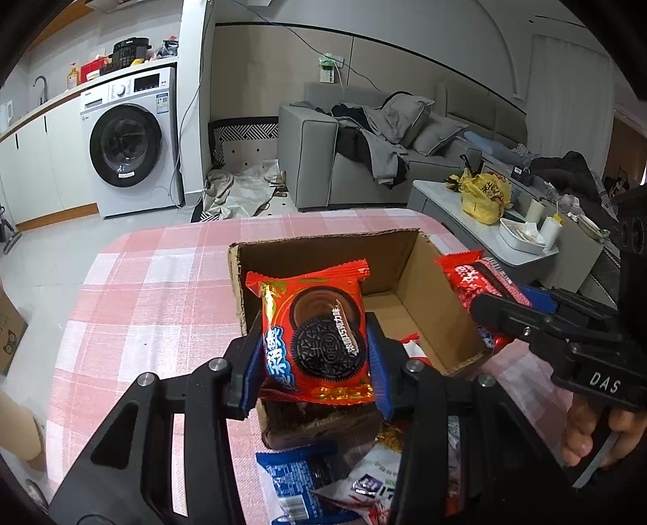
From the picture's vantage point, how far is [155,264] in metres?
0.40

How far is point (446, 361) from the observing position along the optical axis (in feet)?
0.98

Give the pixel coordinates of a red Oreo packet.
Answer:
(319, 335)

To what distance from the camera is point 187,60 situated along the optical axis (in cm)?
111.0

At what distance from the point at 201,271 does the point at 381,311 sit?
0.31 m

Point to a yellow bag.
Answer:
[485,198]

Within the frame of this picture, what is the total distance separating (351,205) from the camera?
1696 millimetres

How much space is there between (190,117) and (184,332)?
1636 millimetres

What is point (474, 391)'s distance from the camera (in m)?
0.07

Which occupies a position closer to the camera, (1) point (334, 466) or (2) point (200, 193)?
(1) point (334, 466)

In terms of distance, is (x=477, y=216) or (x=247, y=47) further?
(x=247, y=47)

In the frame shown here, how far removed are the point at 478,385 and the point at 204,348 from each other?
0.31 metres

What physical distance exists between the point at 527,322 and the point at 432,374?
0.11m

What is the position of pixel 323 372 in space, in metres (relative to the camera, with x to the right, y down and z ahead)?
(0.003, 0.054, 0.105)

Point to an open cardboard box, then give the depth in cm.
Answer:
(323, 250), 30.8 cm

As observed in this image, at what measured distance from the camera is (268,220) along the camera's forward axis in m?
0.56

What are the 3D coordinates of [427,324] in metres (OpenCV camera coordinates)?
(0.164, 0.106, 0.337)

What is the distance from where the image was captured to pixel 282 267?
1.014 ft

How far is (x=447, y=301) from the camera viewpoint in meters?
0.30

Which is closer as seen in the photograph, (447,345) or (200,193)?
(447,345)
